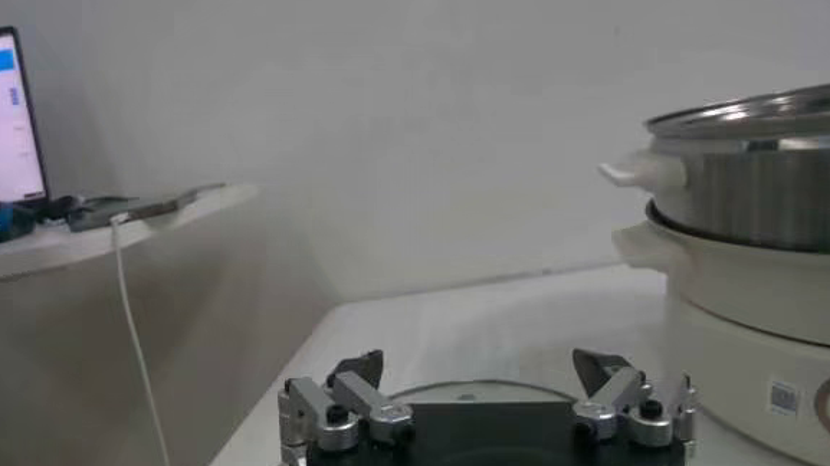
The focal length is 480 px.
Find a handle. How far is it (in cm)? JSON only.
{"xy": [646, 170], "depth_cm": 32.2}
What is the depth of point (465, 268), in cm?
73.1
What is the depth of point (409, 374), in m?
0.501
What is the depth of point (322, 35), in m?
0.651
